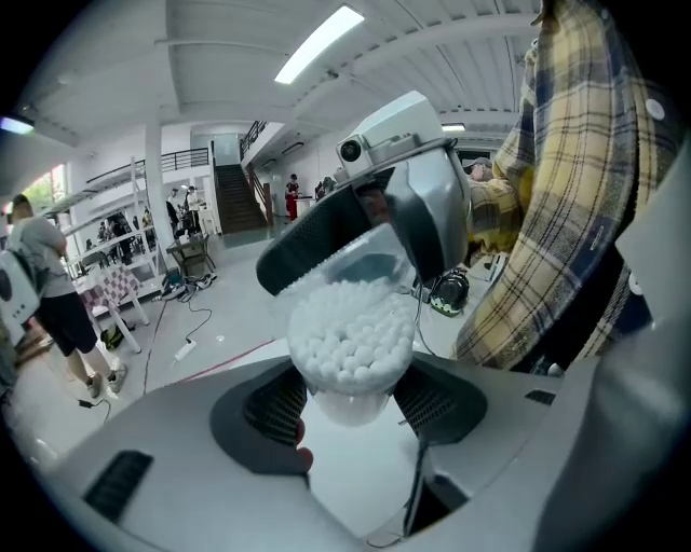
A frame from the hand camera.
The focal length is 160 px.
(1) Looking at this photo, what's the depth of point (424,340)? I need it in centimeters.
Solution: approx. 124.3 centimeters
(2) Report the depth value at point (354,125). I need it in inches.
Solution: approx. 109.8 inches
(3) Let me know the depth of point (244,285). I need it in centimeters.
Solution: approx. 200.1 centimeters
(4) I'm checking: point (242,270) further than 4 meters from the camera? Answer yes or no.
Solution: no
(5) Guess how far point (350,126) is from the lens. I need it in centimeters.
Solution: approx. 286.7 centimeters
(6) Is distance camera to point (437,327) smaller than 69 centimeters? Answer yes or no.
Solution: no
